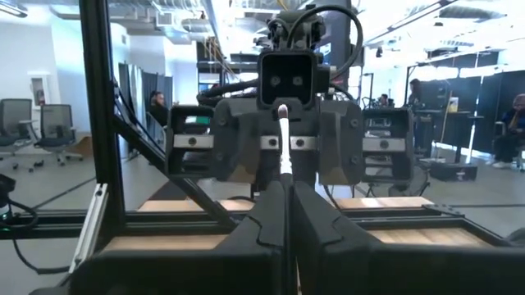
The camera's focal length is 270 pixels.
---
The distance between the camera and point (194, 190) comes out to 0.52 meters.
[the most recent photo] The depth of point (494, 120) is 3.95 meters.
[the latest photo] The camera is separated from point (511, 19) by 3.97 meters.
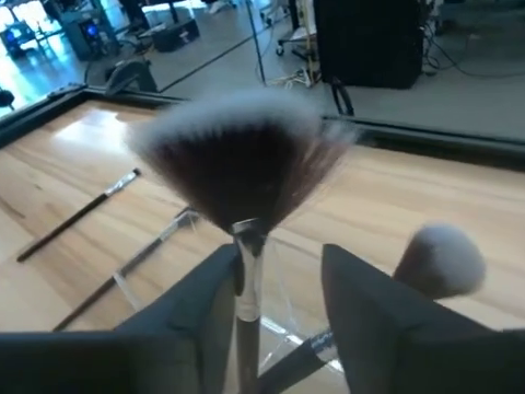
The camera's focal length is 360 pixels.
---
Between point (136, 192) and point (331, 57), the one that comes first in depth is point (136, 192).
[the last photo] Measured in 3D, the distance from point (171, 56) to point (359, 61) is 2.28 meters.
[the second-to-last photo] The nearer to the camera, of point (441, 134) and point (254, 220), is point (254, 220).
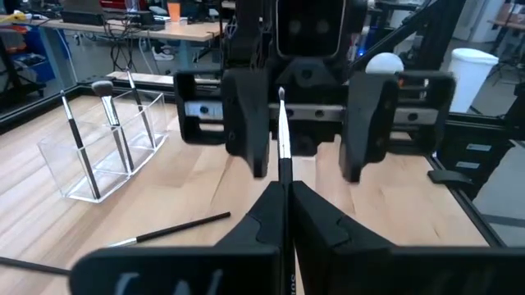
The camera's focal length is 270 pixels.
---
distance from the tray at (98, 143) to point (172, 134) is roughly 0.12 meters
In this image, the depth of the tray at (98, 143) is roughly 0.43 meters.
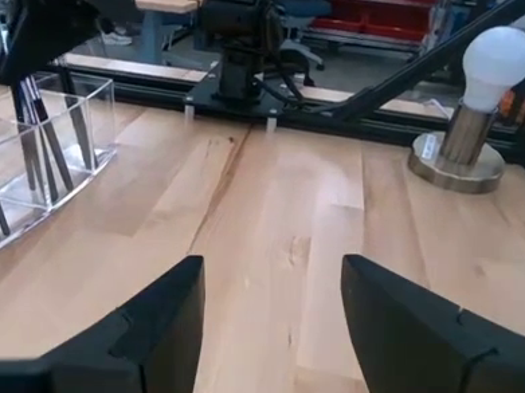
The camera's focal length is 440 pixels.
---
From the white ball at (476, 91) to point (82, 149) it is 0.38 meters.
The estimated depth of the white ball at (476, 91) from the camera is 0.43 meters.
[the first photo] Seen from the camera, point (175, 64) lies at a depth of 4.51 meters.
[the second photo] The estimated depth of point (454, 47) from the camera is 2.42 meters.
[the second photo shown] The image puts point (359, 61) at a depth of 2.18 meters.
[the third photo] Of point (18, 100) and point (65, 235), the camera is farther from point (18, 100).
